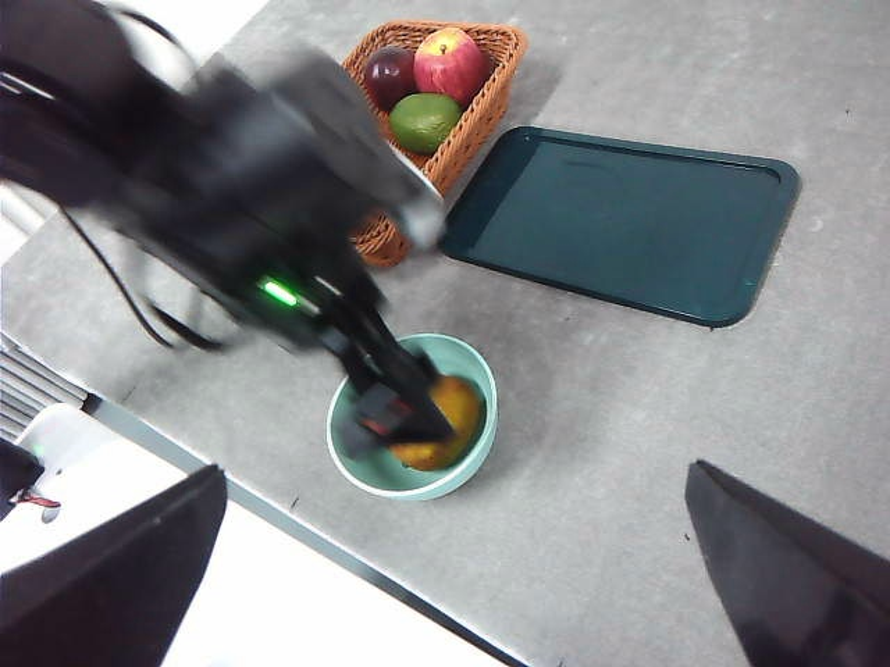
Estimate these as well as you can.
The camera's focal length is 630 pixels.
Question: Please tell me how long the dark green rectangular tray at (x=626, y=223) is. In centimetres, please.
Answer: 27.0

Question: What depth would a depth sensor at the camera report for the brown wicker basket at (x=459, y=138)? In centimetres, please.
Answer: 54.9

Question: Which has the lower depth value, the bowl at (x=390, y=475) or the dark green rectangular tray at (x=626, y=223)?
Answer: bowl

